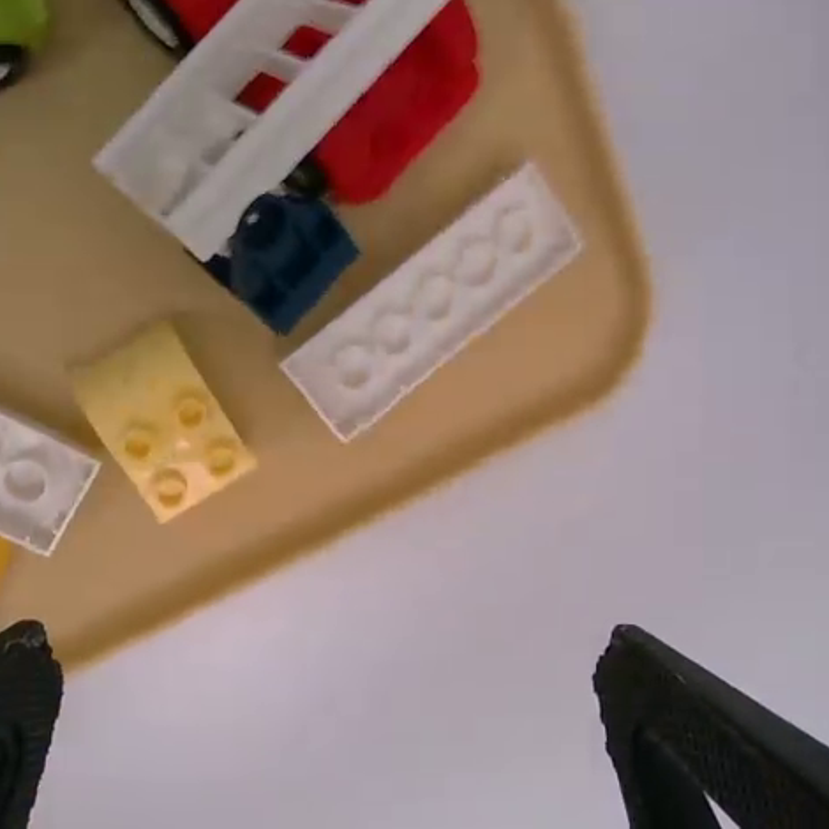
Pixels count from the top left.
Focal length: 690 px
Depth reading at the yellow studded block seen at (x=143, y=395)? 189 mm
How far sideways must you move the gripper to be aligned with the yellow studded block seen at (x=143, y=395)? 49 mm left
